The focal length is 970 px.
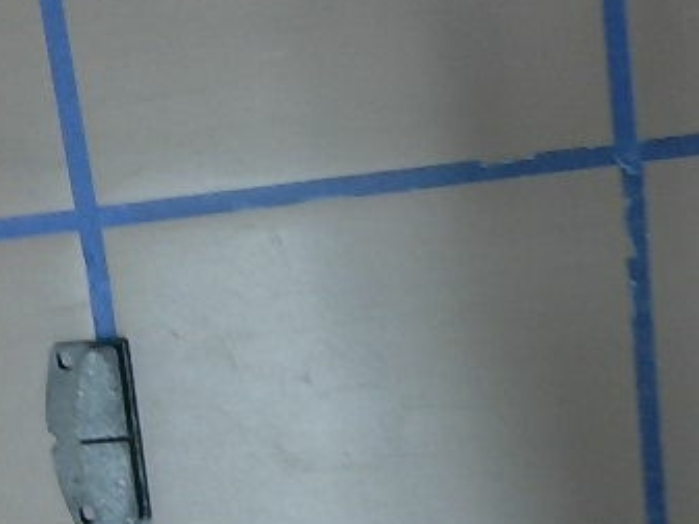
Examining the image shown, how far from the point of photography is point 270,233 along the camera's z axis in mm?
444

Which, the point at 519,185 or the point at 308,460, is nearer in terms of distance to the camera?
the point at 519,185

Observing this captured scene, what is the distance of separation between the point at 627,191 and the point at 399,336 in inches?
4.83

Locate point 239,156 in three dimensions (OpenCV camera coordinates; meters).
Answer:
(-0.049, -0.048, 0.439)

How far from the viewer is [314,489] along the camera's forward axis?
18.44 inches

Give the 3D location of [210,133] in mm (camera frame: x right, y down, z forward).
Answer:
(-62, -58, 437)

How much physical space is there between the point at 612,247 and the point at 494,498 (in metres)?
0.132

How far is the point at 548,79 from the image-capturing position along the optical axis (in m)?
0.422

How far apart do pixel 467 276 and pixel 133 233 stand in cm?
15.4

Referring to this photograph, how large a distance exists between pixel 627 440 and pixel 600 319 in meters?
0.060

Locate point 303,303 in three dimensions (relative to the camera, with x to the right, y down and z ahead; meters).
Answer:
(-0.021, 0.019, 0.450)

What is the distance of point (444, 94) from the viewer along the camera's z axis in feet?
1.399

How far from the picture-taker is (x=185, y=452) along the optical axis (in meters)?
0.469

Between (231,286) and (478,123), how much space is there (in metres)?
0.135

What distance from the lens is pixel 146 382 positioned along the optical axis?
46.3 cm

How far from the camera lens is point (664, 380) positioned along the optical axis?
1.463 feet

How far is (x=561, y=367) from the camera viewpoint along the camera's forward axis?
17.64 inches

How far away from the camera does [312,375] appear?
457 mm

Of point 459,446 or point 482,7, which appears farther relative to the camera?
point 459,446

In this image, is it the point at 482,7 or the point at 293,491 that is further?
the point at 293,491

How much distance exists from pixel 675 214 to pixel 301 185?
168mm
